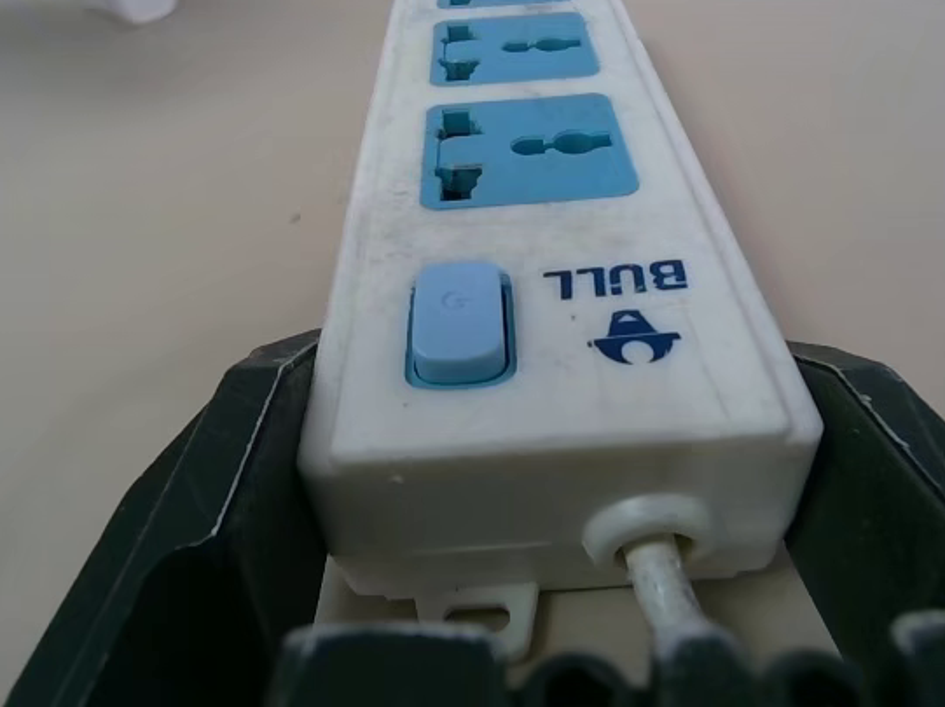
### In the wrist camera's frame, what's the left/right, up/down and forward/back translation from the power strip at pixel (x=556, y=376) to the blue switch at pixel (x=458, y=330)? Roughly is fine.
Left: 0.01 metres, then up: 0.00 metres, then forward: 0.00 metres.

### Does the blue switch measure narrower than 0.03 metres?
Yes.

